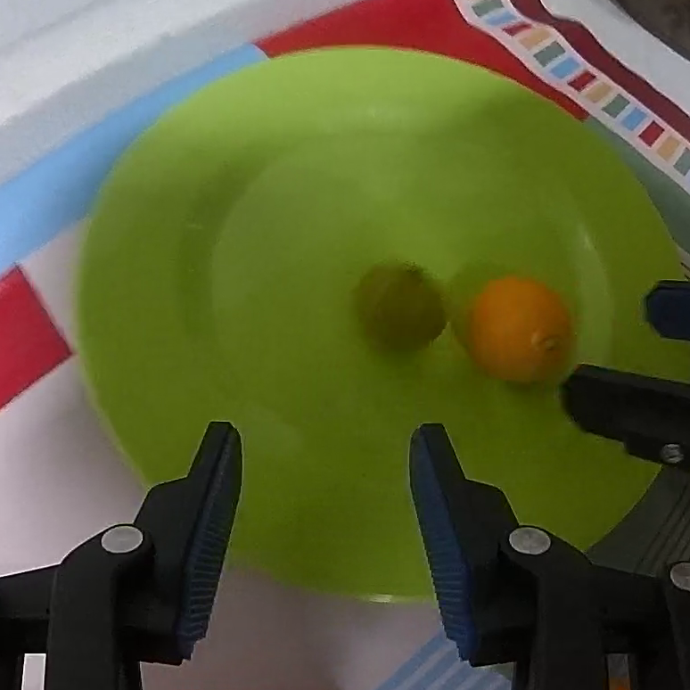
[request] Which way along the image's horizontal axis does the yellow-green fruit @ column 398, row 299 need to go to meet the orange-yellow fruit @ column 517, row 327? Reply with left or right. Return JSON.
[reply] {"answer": "right"}
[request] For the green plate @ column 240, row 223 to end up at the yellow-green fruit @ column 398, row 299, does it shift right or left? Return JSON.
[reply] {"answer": "right"}
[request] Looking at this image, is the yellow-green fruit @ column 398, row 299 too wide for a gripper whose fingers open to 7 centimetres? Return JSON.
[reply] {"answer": false}
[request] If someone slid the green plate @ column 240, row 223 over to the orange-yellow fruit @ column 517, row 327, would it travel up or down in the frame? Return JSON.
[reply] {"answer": "down"}
